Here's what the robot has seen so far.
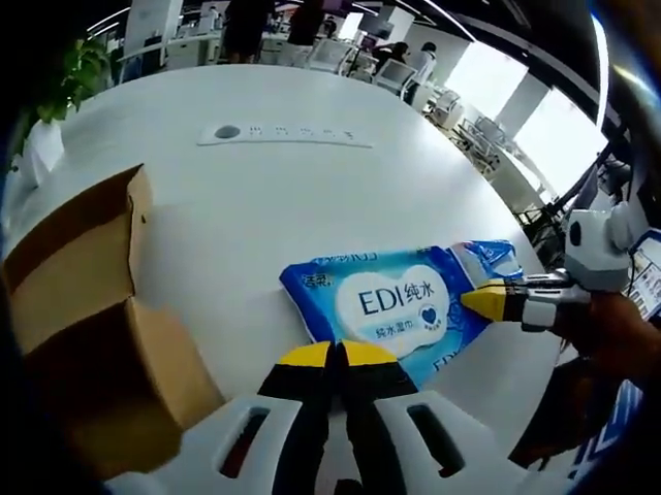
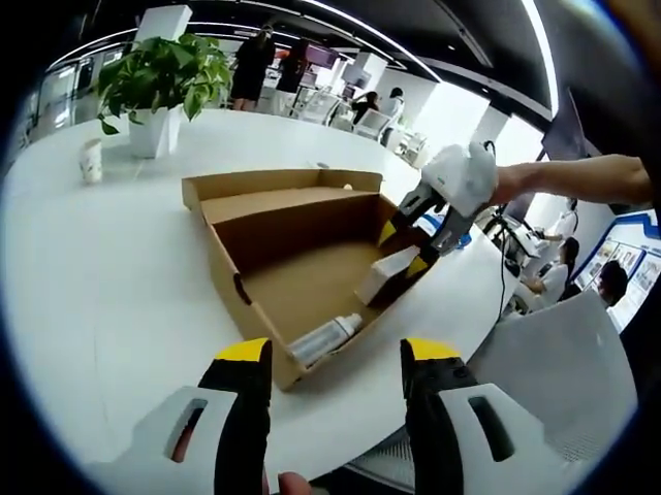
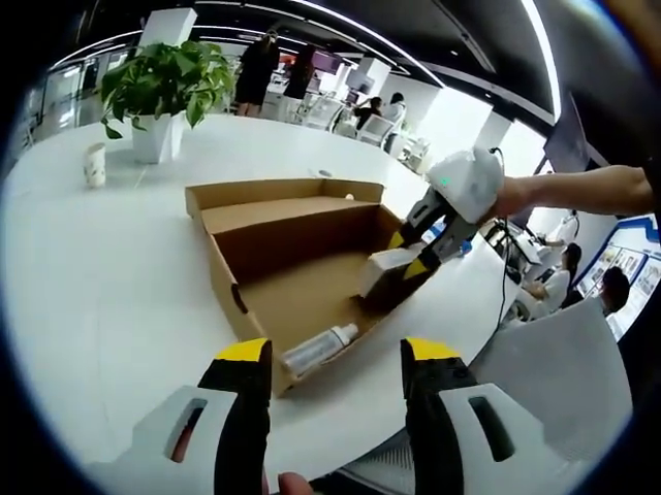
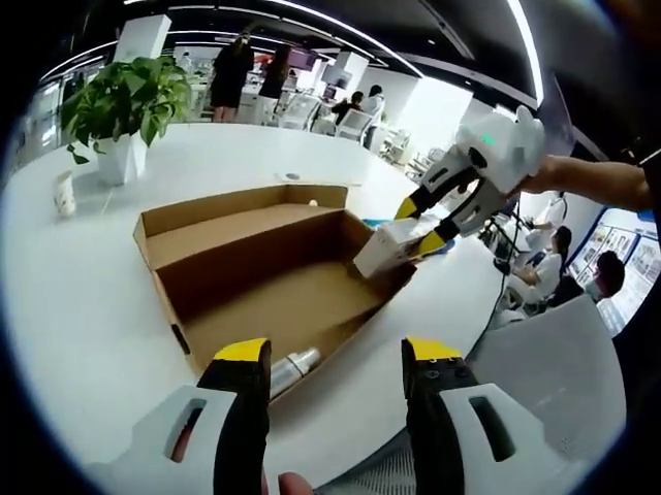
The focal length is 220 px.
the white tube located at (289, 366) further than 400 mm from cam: No.
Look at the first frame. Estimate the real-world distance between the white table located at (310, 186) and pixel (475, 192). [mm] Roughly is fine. 417
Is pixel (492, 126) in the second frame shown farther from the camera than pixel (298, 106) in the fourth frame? Yes.
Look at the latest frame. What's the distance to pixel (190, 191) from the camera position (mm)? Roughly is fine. 381
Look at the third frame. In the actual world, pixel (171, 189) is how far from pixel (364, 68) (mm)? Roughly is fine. 7175
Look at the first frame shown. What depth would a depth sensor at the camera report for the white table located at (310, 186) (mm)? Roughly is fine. 257
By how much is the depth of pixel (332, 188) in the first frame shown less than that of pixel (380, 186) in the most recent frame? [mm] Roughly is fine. 516
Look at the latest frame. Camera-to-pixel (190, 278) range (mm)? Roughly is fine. 190
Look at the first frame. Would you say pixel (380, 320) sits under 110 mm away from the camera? No.
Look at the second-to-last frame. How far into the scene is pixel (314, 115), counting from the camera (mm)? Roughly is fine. 2435
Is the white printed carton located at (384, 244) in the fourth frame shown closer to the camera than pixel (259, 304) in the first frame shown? No.
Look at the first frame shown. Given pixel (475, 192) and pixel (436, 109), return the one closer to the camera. pixel (475, 192)
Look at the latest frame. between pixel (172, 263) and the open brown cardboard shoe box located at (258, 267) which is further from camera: open brown cardboard shoe box located at (258, 267)
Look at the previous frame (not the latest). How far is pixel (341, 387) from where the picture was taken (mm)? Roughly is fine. 209
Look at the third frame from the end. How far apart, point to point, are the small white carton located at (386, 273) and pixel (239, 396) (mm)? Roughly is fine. 223
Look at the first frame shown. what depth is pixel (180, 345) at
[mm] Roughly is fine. 107
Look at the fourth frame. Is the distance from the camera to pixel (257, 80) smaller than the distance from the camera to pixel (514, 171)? No.
